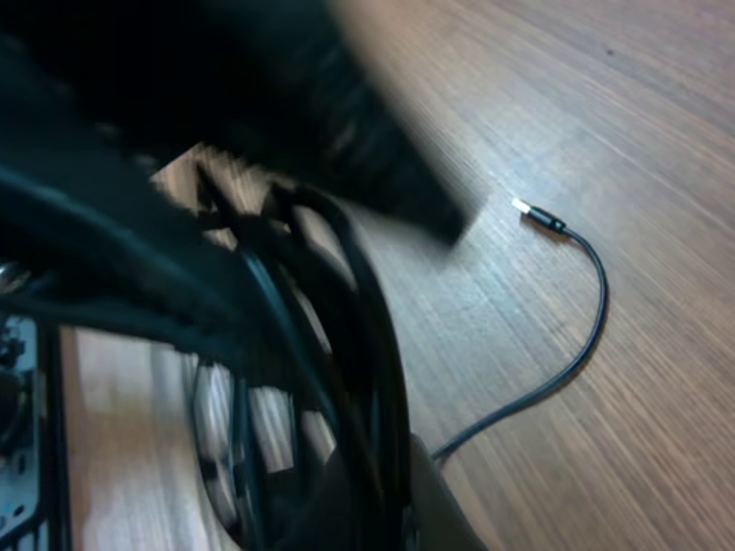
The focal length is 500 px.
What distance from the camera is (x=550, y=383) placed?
0.259 metres

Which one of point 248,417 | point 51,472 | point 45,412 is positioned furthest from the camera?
point 45,412

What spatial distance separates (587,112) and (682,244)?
11.3cm

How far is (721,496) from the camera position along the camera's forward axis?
208 mm

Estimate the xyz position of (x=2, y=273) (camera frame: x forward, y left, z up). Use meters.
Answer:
(0.091, 0.066, 0.000)

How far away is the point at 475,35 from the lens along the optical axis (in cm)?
40.1

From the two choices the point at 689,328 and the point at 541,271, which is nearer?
the point at 689,328

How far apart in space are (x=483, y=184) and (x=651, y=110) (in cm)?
11.2

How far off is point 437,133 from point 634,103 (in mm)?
134

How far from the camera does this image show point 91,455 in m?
0.384

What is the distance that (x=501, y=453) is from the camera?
0.255m

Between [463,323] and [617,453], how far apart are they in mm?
106

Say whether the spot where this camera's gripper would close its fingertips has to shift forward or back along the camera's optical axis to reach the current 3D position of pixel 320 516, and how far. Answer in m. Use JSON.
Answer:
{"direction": "back", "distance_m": 0.033}

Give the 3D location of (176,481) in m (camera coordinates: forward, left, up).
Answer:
(0.338, 0.128, -0.139)

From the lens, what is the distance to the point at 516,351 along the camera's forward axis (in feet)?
0.902

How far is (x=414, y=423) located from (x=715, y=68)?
284 millimetres

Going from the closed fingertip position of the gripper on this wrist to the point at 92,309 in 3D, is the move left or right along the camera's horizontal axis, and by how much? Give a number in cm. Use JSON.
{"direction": "left", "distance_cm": 5.2}

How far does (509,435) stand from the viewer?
25.8cm

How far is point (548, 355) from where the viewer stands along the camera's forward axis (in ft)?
0.872

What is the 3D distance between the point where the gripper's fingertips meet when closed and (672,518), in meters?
0.191

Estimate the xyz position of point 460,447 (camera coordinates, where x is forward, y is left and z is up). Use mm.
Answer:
(266, -50, -93)

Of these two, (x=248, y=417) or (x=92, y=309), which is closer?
(x=92, y=309)

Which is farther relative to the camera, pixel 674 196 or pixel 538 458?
pixel 674 196

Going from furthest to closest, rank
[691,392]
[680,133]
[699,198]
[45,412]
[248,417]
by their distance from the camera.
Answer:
1. [45,412]
2. [248,417]
3. [680,133]
4. [699,198]
5. [691,392]

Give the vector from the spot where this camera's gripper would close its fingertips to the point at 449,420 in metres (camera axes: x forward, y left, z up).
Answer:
(0.180, -0.043, -0.046)

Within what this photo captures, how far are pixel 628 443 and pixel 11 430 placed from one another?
16.84 inches

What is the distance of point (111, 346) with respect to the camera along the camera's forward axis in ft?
1.400
